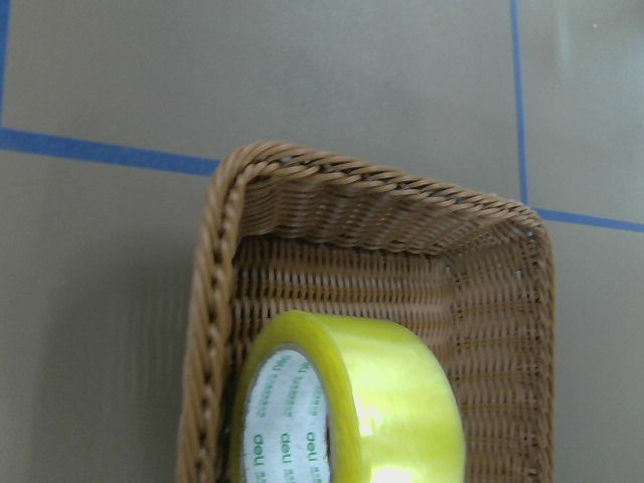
**Question:** Relative to the camera, is the surface at (11, 358) nearer than the surface at (249, 87)?
**Answer:** Yes

**Question:** Camera-to-surface at (340, 284) range?
**Answer:** 30.0 cm

**Question:** How far is the surface at (265, 165) located from the surface at (142, 60)?
**Answer:** 10.8 cm

**Question:** If you stretched a string from the surface at (11, 358) straight to the surface at (249, 87), how long would it be?
**Answer:** 19.5 cm

**Question:** How much distance separates the camera from the surface at (265, 165)?
**Answer:** 21.1 cm

**Question:** Distance of the surface at (142, 60) from the lens?
**Answer:** 25.7 cm

**Question:** distance from camera to the surface at (248, 361)?
**Answer:** 23.8 cm

